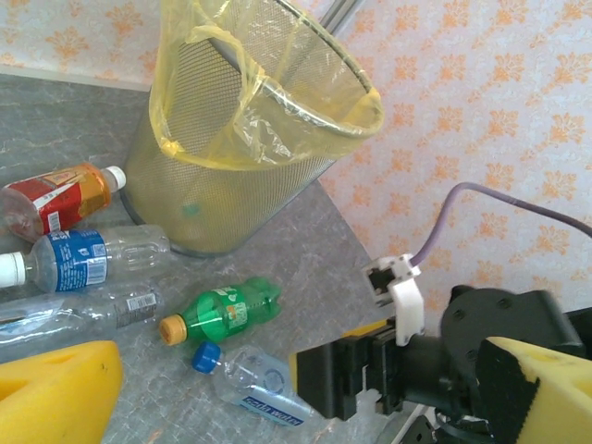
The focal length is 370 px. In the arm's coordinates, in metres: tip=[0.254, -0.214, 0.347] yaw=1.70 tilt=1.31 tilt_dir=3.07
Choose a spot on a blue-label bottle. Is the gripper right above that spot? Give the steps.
Blue-label bottle: at (84, 260)
Spot straight below the gripper: below the image
Offset right in the image ≈ -0.057 m
Offset up in the image ≈ 0.182 m
Image right, in the arm's axes = (cos(yaw), sin(yaw)) = (cos(1.70), sin(1.70)) = (-0.129, 0.992)
Image up, in the arm's axes = (-sin(yaw), cos(yaw)) = (-0.992, -0.129)
Move = offset right · image right + offset up · image up = -0.057 · (-0.129, 0.992) + 0.182 · (-0.992, -0.129) = (-0.173, -0.080) m
New position = tip + move = (0.254, -0.214) + (-0.173, -0.080) = (0.081, -0.294) m
Distance to move = √((-0.173)² + (-0.080)²) = 0.191 m
Lined up (within 0.02 m)? 0.191 ≥ 0.02, so no
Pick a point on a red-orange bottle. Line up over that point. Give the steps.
Red-orange bottle: at (55, 198)
Spot straight below the gripper: below the image
Offset right in the image ≈ -0.109 m
Offset up in the image ≈ 0.236 m
Image right, in the arm's axes = (cos(yaw), sin(yaw)) = (cos(1.70), sin(1.70)) = (-0.129, 0.992)
Image up, in the arm's axes = (-sin(yaw), cos(yaw)) = (-0.992, -0.129)
Move = offset right · image right + offset up · image up = -0.109 · (-0.129, 0.992) + 0.236 · (-0.992, -0.129) = (-0.220, -0.139) m
New position = tip + move = (0.254, -0.214) + (-0.220, -0.139) = (0.034, -0.353) m
Distance to move = √((-0.220)² + (-0.139)²) = 0.260 m
Lined up already (within 0.02 m)? 0.260 ≥ 0.02, so no
